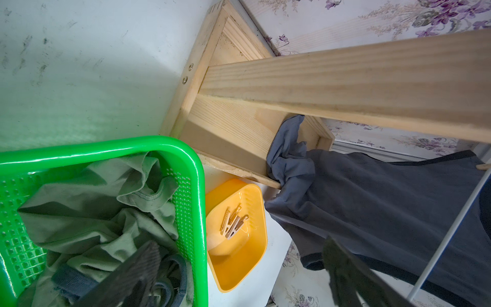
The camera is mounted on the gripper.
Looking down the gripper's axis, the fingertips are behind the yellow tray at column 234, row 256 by 9.5 in.
